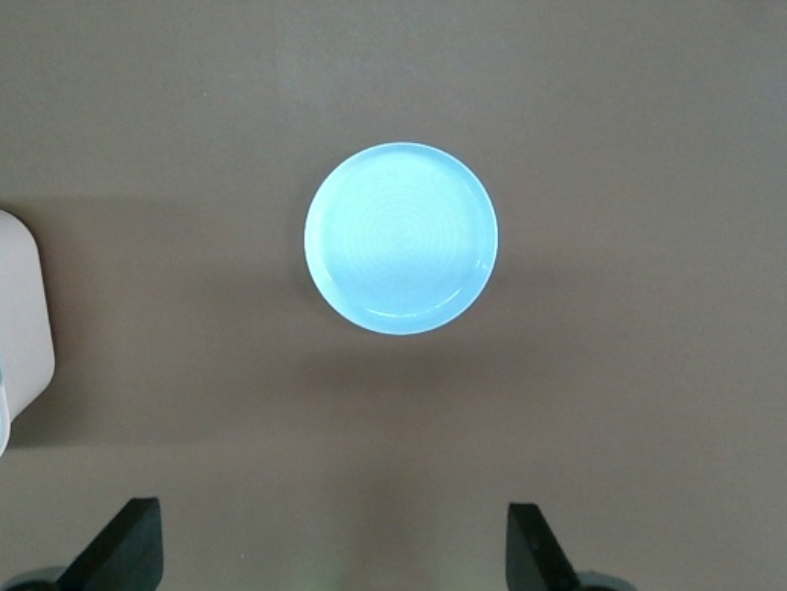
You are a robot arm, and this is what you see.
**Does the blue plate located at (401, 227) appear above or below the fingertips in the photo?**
above

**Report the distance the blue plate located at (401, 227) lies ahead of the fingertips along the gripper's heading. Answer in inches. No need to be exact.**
17

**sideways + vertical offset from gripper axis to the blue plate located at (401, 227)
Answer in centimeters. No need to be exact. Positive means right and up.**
(+4, +8)

